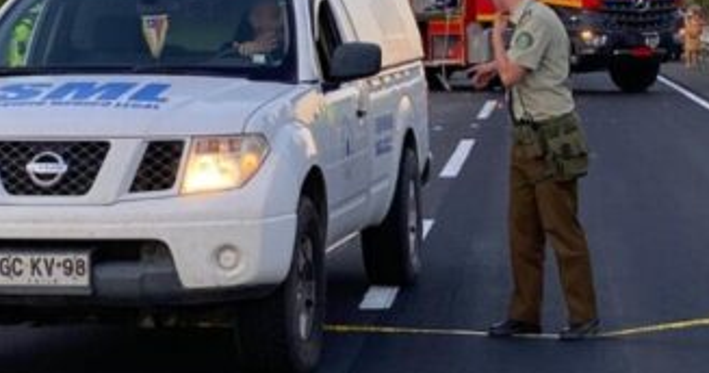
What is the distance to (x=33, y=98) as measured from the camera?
7767 millimetres

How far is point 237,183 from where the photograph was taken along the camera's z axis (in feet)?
24.9

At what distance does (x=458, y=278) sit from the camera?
1133 centimetres

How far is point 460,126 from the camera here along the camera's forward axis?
27637 mm

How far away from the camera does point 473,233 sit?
13.7 metres

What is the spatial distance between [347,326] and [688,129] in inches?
678

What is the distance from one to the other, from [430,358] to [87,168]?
2.02 meters

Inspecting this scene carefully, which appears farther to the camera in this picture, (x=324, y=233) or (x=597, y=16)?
(x=597, y=16)

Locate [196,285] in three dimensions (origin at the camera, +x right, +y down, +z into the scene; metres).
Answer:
(-0.62, 0.39, 7.45)

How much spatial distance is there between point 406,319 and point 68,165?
2.82 metres

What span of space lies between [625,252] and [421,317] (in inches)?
118

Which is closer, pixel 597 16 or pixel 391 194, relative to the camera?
pixel 391 194

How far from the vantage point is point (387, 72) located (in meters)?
10.6

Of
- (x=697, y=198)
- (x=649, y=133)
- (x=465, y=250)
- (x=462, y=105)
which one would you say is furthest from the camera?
(x=462, y=105)

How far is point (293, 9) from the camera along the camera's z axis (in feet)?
29.3

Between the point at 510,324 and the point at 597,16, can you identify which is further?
the point at 597,16

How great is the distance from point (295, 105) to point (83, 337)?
197 centimetres

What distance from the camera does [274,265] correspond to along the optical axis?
7621 mm

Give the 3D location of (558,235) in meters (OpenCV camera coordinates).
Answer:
(0.99, 0.24, 9.26)

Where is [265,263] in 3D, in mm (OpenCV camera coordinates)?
(-355, 307, 7570)

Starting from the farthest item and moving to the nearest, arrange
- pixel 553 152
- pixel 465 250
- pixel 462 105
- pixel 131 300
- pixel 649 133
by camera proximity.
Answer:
pixel 462 105, pixel 649 133, pixel 465 250, pixel 553 152, pixel 131 300

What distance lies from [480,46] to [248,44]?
6.04ft

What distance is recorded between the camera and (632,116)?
29654 mm
